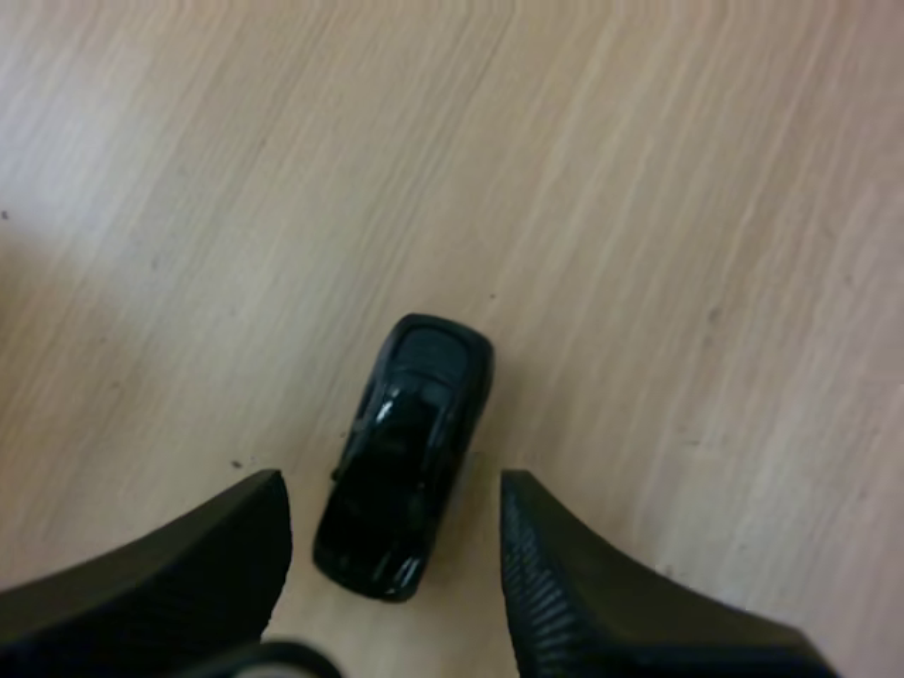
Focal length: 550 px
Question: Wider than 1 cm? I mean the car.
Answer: yes

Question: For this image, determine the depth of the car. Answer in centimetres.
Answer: about 12.5 cm

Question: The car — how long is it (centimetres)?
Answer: about 6.7 cm

